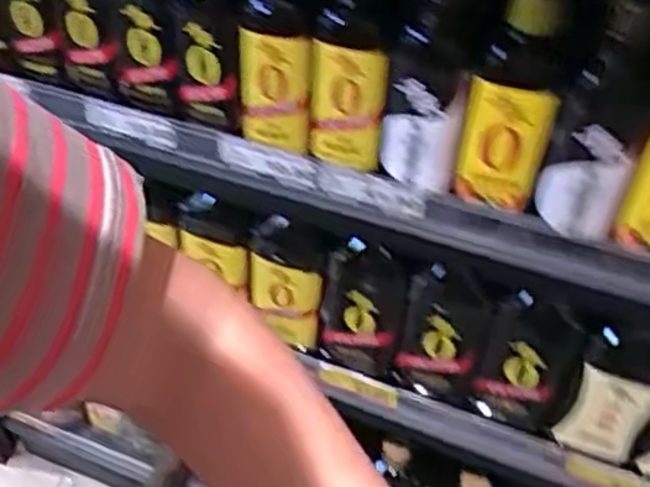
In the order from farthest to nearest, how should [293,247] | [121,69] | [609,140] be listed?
[293,247]
[121,69]
[609,140]

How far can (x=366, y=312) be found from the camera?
0.815m

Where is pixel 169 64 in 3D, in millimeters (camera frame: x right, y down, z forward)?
(-136, -157, 671)

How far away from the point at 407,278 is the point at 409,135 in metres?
0.169

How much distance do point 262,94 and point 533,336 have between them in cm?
33.6

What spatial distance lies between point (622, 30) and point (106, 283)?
1.269 feet

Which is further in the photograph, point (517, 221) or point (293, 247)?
point (293, 247)

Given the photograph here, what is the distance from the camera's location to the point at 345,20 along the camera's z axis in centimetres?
59.3

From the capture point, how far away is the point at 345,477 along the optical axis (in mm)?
372

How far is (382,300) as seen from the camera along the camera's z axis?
2.607ft

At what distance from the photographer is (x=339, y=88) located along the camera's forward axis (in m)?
0.627

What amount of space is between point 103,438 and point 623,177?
2.886ft

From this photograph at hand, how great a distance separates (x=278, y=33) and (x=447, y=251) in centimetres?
23.7

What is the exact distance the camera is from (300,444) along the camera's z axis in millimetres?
362

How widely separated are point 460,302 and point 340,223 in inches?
5.49

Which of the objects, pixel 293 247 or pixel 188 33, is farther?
pixel 293 247

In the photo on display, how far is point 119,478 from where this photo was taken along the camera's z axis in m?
1.230

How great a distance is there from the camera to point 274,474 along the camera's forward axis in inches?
14.47

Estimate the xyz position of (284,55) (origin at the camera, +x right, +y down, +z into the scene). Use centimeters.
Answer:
(-3.2, -15.0, 61.4)

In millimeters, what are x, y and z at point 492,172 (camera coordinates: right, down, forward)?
(132, -57, 629)

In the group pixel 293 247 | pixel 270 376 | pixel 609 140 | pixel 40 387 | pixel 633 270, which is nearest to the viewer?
pixel 40 387

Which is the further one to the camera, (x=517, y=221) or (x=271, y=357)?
(x=517, y=221)

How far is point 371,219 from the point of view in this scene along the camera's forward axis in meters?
0.690
